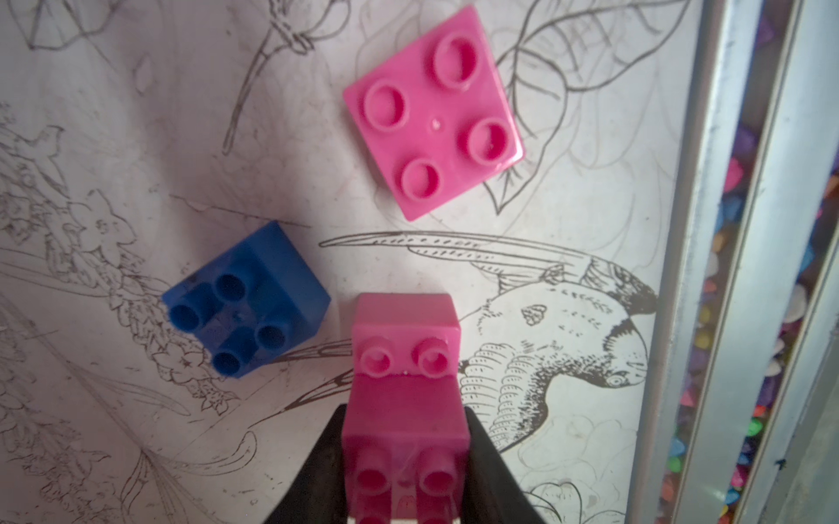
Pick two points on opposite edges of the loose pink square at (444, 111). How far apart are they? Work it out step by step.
Actual size ≈ 3.1 cm
Edges: (370, 153), (501, 80)
Apparent size = √((501 - 370)² + (153 - 80)²) = 150 px
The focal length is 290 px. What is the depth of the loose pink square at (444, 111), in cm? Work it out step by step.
Distance from the camera = focal length · actual size / apparent size = 290 · 3.1 / 150 = 6.0 cm
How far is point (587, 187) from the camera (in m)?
0.089
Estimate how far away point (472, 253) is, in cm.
9.6
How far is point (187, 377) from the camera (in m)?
0.114
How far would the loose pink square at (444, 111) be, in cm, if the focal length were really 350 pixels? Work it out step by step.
Distance from the camera = focal length · actual size / apparent size = 350 · 3.1 / 150 = 7.2 cm
